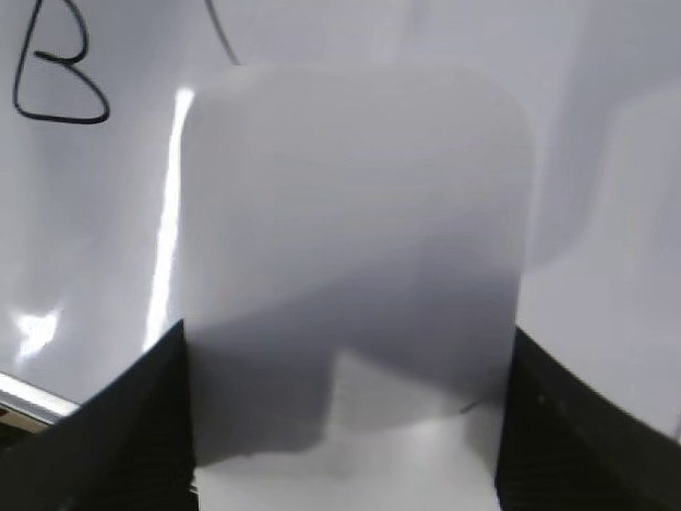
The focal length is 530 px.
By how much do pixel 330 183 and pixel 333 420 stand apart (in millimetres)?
44

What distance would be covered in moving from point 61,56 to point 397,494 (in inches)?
9.45

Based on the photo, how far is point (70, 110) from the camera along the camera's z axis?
0.252 meters

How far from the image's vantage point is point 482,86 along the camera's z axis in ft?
0.643

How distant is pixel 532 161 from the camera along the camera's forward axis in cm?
19.8

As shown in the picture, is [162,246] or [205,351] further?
[162,246]

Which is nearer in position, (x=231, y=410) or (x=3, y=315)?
(x=231, y=410)

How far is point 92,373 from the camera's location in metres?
0.285

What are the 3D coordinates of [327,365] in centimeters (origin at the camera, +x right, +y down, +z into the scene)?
(-0.2, 2.0, 9.7)

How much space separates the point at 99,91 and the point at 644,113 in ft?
0.737

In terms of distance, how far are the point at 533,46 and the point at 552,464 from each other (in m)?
0.154

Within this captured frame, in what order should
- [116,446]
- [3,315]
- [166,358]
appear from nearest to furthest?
[116,446] < [166,358] < [3,315]

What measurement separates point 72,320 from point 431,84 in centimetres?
21.4

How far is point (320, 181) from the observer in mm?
90

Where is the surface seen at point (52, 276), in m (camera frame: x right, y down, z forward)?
(-0.147, 0.011, 0.278)

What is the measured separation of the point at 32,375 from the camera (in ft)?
0.973

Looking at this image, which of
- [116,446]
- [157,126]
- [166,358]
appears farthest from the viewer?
[157,126]

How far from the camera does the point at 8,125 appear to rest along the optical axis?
26.4 cm

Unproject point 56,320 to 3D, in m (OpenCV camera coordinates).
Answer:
(-0.148, 0.034, 0.284)

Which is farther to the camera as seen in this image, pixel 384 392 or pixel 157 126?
pixel 157 126

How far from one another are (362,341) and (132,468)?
0.133 feet

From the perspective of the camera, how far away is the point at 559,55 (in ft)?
0.615

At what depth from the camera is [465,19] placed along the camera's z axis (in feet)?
0.633
